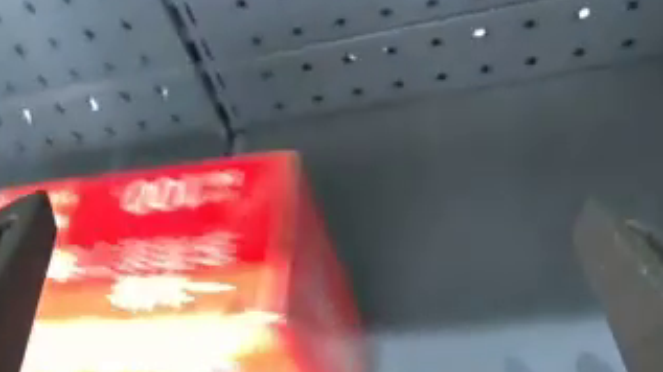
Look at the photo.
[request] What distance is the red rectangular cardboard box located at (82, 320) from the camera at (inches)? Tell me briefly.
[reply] It's roughly 8.6 in from the lens.
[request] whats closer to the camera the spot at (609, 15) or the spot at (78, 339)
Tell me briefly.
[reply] The spot at (78, 339), I think.
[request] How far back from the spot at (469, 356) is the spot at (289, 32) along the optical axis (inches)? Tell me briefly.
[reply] About 3.3 in.
